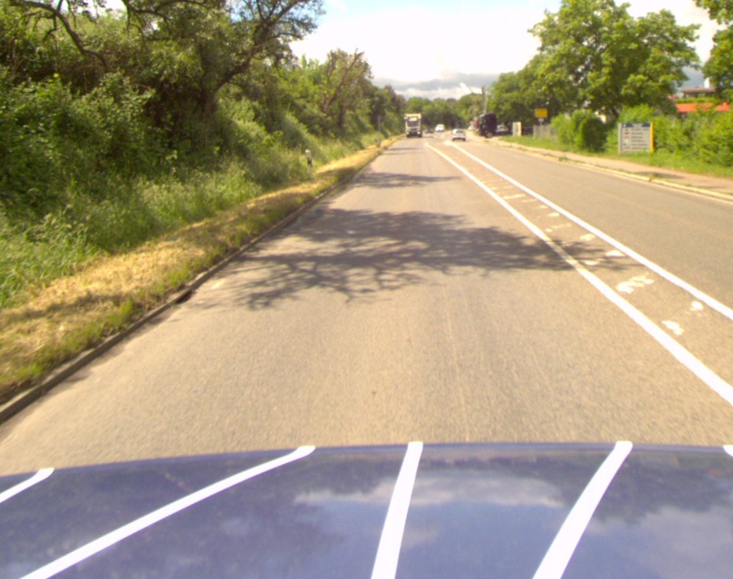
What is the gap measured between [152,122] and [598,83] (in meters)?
23.5

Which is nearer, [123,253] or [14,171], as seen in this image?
[123,253]

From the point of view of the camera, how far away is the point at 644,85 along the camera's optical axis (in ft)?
97.7

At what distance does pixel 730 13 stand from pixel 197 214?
597 inches

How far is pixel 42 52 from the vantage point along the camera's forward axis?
12482 mm

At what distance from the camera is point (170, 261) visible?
25.5 feet

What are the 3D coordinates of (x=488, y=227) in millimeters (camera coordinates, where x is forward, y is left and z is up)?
(10063, -2023, 1016)

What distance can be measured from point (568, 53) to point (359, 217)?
25946 millimetres

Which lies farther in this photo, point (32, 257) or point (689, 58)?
point (689, 58)

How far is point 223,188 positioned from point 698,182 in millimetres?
13060

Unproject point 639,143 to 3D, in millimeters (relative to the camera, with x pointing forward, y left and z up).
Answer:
(26477, -12482, 6490)

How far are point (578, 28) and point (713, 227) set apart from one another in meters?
25.9

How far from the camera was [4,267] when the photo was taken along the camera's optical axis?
24.6 feet

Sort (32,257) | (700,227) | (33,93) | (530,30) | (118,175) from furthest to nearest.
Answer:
1. (530,30)
2. (118,175)
3. (33,93)
4. (700,227)
5. (32,257)

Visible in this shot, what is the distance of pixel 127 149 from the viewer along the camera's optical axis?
14349 mm

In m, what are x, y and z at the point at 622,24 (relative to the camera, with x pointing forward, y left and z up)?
(30.38, -14.07, 14.19)

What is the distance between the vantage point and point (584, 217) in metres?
10.7

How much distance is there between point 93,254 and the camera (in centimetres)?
911

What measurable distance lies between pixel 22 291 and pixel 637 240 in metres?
7.75

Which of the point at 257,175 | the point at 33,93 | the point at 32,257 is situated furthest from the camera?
the point at 257,175

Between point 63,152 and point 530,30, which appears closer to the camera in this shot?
point 63,152

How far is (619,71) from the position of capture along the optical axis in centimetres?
3146

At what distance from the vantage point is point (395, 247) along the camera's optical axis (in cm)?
888
